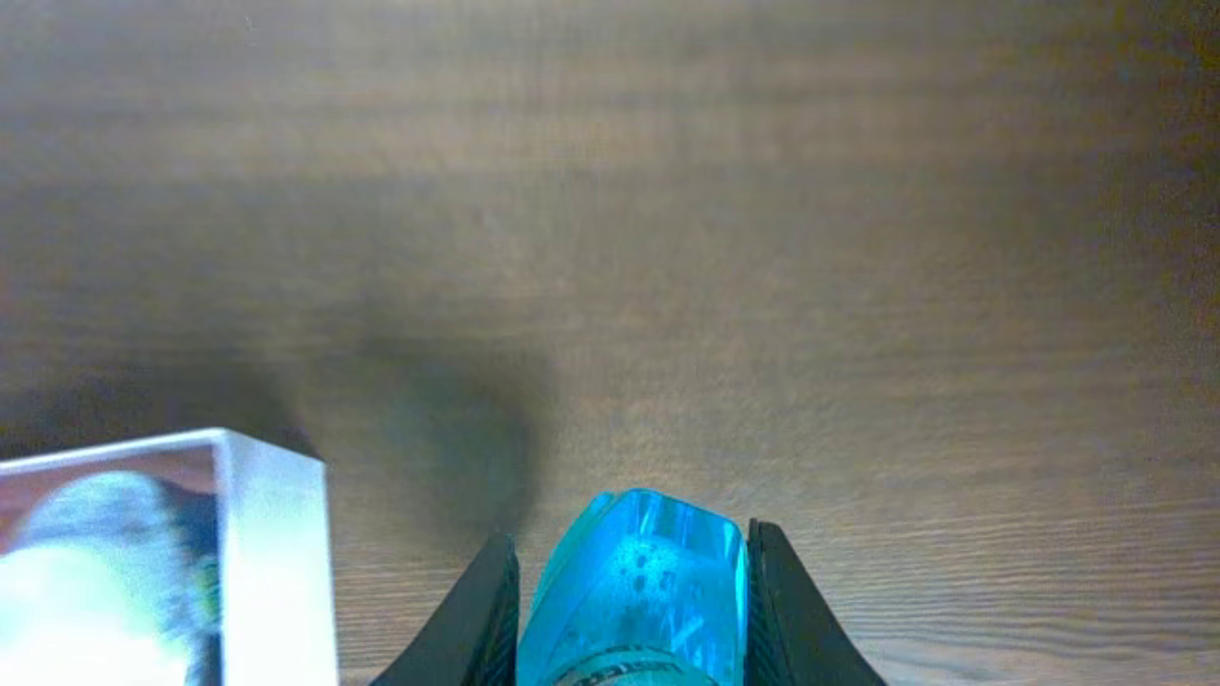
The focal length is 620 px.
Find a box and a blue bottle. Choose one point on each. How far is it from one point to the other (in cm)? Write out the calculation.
Box: at (166, 549), depth ~ 17.6 cm
Blue bottle: at (637, 616), depth ~ 7.3 cm
Gap across the image ~ 13.3 cm
Depth gap = 17.6 - 7.3 = 10.3 cm
Total distance = sqrt(gap across the image**2 + depth gap**2) = sqrt(13.3**2 + 10.3**2) = 16.8 cm
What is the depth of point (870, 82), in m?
0.375
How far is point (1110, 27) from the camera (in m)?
0.406
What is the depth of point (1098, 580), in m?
0.296
